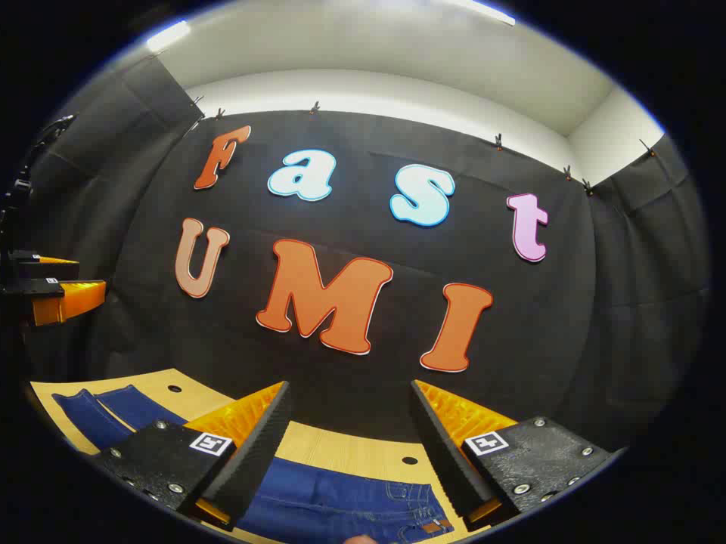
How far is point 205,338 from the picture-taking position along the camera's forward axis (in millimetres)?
673

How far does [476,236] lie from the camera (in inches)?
27.05

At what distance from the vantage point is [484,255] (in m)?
0.679

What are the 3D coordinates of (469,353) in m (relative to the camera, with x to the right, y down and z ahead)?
(0.333, 0.281, 0.659)

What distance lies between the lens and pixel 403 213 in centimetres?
70.6

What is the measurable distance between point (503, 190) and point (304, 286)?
0.772 m

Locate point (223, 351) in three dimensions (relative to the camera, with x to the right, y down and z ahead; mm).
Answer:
(-464, 303, 670)

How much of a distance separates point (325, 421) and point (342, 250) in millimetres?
643

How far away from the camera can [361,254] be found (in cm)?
69.5

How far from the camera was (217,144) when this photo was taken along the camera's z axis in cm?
75.8

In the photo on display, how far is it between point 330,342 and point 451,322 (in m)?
0.364

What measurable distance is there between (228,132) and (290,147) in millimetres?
359

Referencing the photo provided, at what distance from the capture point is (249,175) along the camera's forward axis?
29.08 inches

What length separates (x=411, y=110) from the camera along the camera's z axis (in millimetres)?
845

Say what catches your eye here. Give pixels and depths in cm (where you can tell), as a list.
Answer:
- pale wooden counter (353,453): 52.9 cm
- blue denim jeans (330,502)
